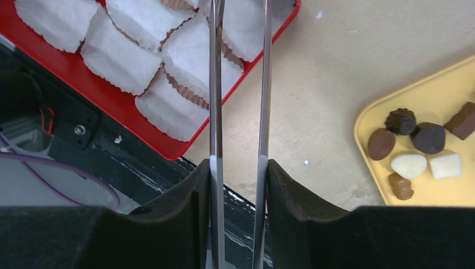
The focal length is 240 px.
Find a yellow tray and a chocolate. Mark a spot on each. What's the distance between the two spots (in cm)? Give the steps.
Yellow tray: pixel (436, 96), depth ≈ 24.7 cm
Chocolate: pixel (428, 137), depth ≈ 24.6 cm
Difference in the image plane ≈ 4.2 cm
Depth difference = 24.7 - 24.6 = 0.1 cm
Total distance = sqrt(difference in the image plane^2 + depth difference^2) = sqrt(4.2^2 + 0.1^2) = 4.2 cm
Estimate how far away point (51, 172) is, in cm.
37.0
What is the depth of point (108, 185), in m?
0.356
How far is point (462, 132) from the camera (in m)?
0.239
